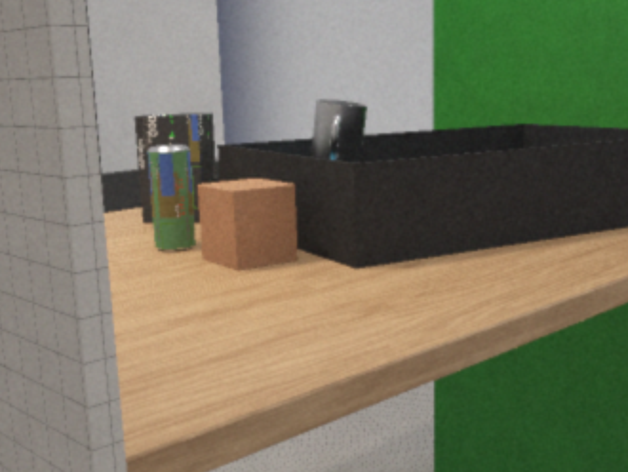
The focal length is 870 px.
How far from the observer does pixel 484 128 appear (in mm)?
1548

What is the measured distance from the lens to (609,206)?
117.1 centimetres

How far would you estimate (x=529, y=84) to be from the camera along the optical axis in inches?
73.72

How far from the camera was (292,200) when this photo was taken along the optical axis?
3.390 feet

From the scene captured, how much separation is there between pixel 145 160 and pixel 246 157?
8.02 inches

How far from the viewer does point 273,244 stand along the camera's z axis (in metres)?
1.026

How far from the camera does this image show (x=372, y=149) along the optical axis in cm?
144.4

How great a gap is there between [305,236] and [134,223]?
15.17 inches

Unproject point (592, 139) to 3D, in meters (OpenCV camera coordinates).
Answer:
(0.462, -0.158, 1.446)

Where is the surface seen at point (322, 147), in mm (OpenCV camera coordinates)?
(13, -126, 1253)

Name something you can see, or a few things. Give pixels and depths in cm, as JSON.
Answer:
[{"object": "box", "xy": [248, 223], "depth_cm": 100.4}, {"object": "can", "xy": [172, 198], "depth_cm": 111.3}, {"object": "mug", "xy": [339, 130], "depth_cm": 124.0}]

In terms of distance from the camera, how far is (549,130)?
1.533 m

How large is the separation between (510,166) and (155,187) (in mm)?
448

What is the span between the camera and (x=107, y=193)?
113.43 inches
